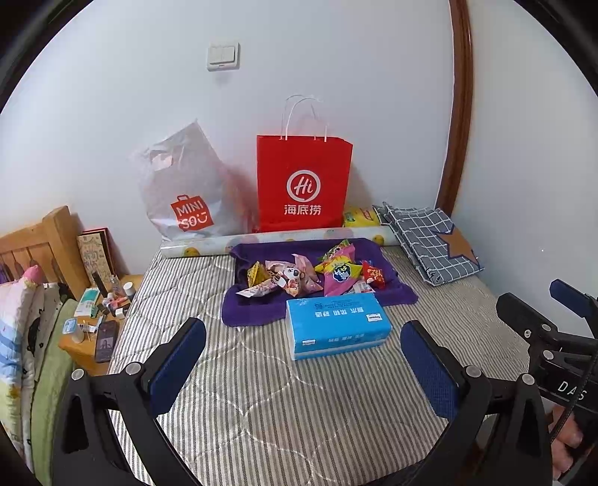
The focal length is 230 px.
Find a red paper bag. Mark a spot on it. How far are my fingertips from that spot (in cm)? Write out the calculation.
Where the fingertips would meet: pixel (303, 314), depth ≈ 13.1 cm
Red paper bag: pixel (302, 172), depth ≈ 53.3 cm
Ahead = object depth - fingertip depth = 53.3 - 13.1 = 40.2 cm
Right of the fingertips ≈ -0.3 cm
Down from the fingertips ≈ -23.2 cm
Total distance = √(ahead² + right² + down²) = √(40.2² + (-0.3)² + (-23.2)²) = 46.4 cm
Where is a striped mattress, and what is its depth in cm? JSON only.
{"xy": [254, 415], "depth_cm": 24.8}
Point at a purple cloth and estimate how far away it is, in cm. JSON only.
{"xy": [239, 311], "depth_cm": 36.8}
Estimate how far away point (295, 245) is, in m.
0.558
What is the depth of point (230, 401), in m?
0.261
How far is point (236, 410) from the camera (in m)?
0.251
